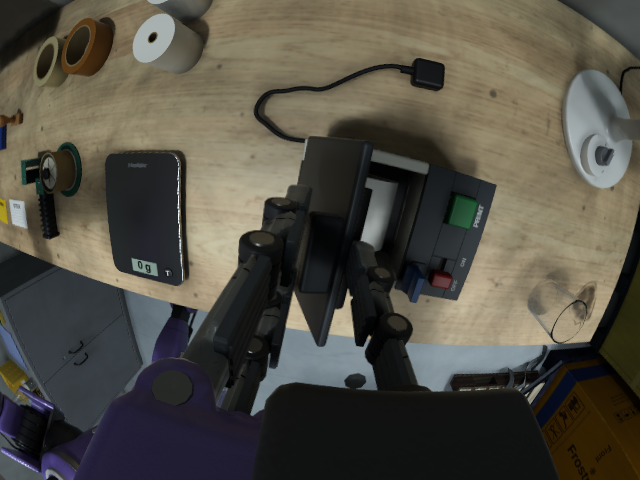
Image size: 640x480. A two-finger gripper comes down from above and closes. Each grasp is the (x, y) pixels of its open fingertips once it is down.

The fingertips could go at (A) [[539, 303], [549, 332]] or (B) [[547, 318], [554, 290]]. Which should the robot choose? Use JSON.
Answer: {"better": "A", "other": "finger_hits_object"}

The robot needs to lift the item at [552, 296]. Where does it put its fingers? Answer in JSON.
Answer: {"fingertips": [[535, 324], [572, 284]]}

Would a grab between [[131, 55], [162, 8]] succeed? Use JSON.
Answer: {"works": false, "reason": "slips"}

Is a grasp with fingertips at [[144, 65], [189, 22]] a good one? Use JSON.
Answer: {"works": true}

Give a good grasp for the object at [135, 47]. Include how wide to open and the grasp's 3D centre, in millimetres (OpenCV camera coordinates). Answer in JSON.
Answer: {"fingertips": [[149, 71], [182, 16]], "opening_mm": 90, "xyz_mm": [-213, -270, 278]}

